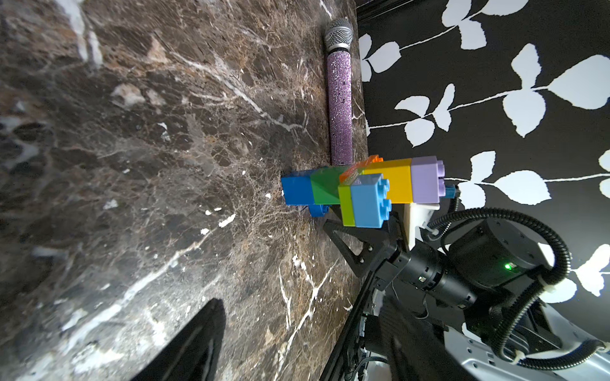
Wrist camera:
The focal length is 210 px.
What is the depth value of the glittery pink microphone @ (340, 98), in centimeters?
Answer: That's 37 cm.
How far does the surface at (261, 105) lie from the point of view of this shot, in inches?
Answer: Close to 9 in.
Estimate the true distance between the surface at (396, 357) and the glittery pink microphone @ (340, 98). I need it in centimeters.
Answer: I get 35 cm.
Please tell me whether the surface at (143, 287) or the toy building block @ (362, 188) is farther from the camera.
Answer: The toy building block @ (362, 188) is further away.
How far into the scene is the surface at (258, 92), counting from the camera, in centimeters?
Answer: 23 cm.
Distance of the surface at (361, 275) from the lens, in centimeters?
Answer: Its depth is about 27 cm.
